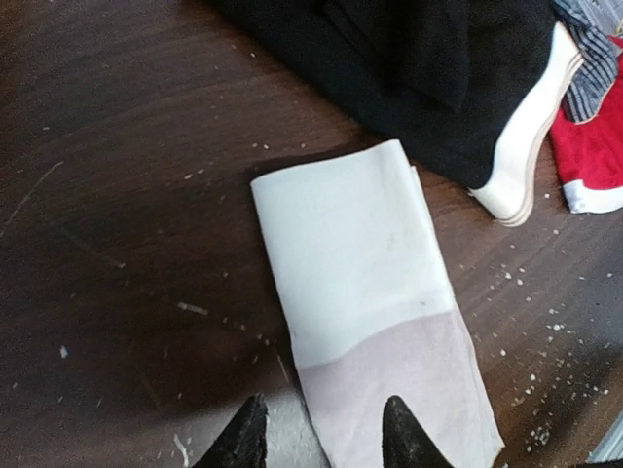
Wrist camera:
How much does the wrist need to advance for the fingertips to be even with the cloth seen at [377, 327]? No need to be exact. 0.04 meters
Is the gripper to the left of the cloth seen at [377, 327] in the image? yes
